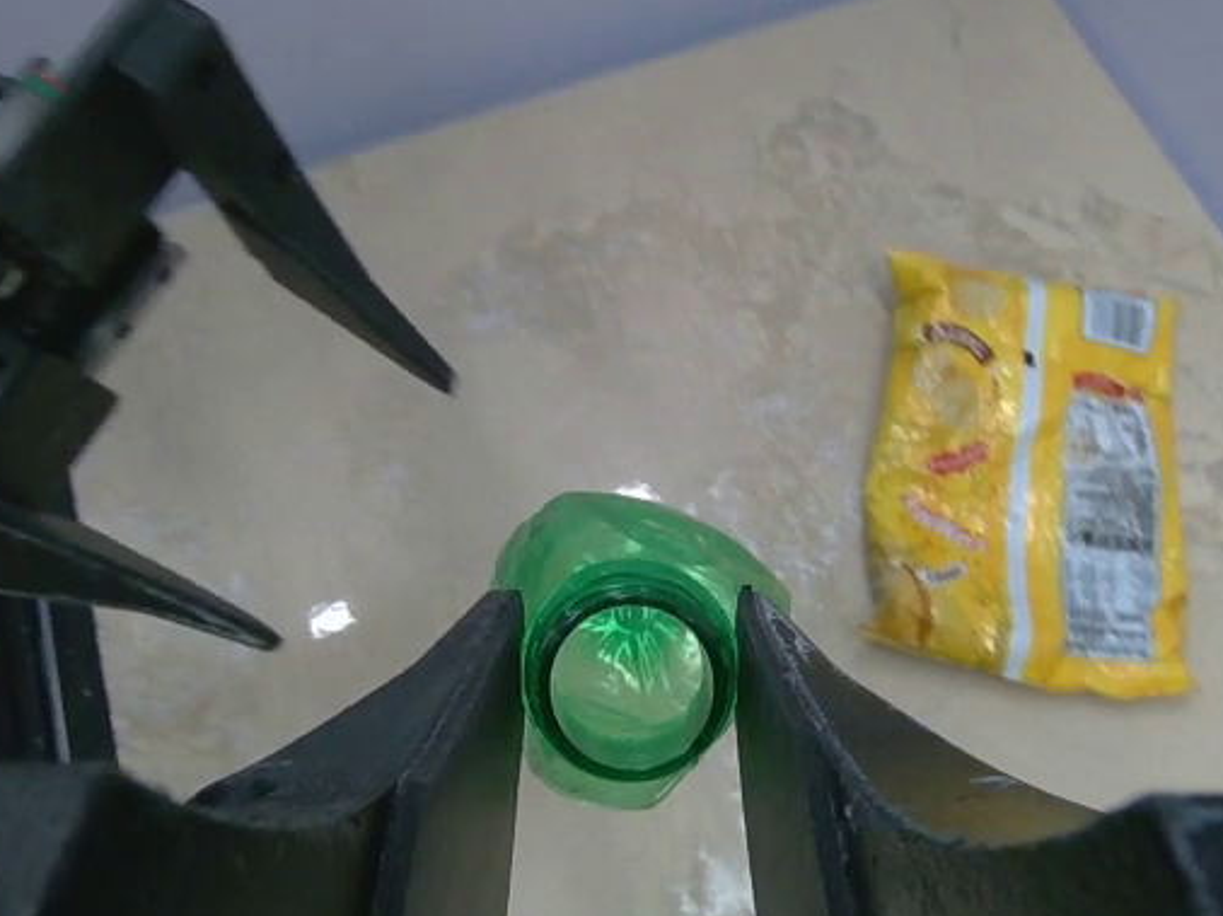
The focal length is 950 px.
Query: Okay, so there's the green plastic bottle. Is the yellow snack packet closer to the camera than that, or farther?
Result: farther
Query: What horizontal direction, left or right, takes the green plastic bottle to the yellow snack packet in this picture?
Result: right
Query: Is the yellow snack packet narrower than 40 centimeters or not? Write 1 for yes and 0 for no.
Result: 1
